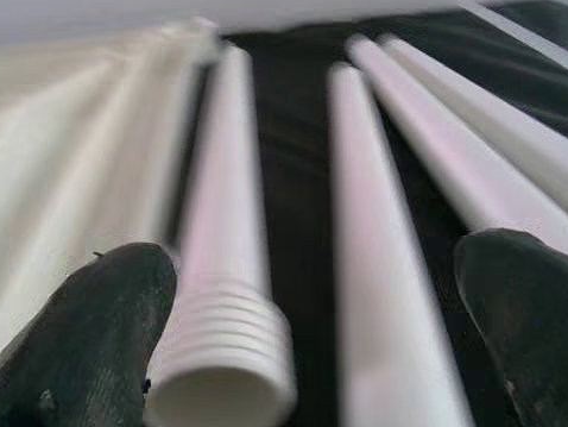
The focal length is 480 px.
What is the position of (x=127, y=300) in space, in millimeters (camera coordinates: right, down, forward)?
(-25, 14, 76)

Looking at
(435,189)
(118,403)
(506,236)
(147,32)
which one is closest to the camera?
(118,403)

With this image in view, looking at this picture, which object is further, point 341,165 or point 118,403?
point 341,165

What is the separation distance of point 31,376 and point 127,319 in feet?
0.062

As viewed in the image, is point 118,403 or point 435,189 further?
point 435,189

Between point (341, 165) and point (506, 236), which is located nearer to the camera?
point (506, 236)

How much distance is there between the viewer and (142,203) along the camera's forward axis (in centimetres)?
26.4

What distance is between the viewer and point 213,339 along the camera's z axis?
6.16 inches

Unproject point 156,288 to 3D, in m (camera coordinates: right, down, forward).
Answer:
(-0.023, 0.013, 0.086)

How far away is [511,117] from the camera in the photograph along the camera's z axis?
32.0 centimetres

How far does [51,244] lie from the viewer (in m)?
0.248

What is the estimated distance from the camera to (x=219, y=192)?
0.253 meters

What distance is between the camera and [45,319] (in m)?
0.067

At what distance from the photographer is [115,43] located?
19.63 inches

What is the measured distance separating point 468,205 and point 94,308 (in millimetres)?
207

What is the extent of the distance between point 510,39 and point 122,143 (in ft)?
1.405

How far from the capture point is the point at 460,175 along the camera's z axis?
0.849 ft

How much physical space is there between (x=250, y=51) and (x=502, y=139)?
310mm

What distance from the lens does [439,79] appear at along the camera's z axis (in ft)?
1.274

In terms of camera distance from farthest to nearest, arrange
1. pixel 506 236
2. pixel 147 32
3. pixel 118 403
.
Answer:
1. pixel 147 32
2. pixel 506 236
3. pixel 118 403

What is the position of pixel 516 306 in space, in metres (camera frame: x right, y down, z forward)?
(0.039, 0.015, 0.081)

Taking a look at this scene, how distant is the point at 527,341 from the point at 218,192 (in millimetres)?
194

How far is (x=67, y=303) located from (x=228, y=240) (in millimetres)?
144
